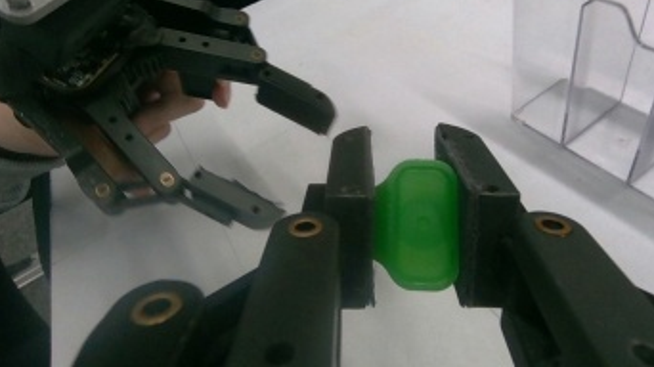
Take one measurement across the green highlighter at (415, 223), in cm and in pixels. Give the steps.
Actual span ≈ 2.5 cm
Opposite edges: (415, 161), (415, 289)
Span in pixels = 289 - 161 = 128 px
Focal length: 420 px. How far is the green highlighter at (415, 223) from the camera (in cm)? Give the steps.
Depth = focal length · actual span / span in pixels = 420 · 2.5 / 128 = 8.2 cm
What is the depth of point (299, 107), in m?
0.20
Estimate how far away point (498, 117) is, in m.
0.28
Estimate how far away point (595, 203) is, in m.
0.22
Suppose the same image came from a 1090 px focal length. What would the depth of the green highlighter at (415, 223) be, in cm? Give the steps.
Depth = focal length · actual span / span in pixels = 1090 · 2.5 / 128 = 21.3 cm
